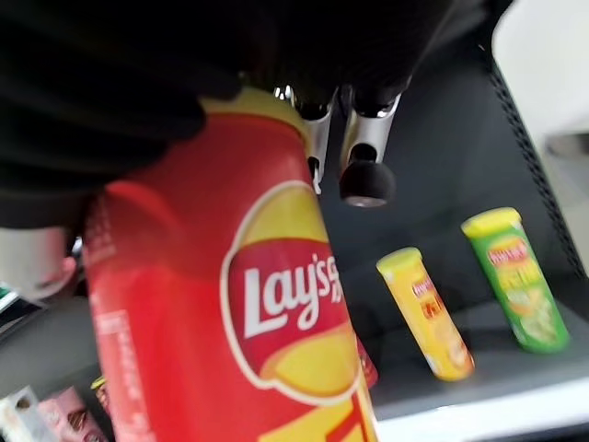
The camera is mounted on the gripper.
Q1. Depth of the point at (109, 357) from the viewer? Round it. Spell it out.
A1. seven centimetres

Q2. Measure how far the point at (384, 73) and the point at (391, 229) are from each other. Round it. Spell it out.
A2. forty-nine centimetres

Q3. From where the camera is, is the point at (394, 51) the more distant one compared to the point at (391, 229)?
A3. no

